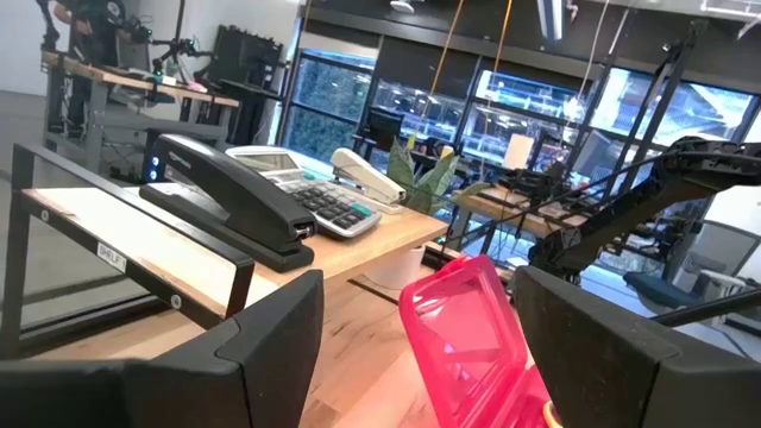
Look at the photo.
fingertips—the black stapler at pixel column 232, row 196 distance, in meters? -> Close to 0.211 m.
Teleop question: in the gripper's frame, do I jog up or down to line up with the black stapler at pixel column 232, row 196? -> Move down.
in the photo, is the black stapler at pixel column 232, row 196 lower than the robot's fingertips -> No.
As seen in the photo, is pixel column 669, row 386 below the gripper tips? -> Yes.
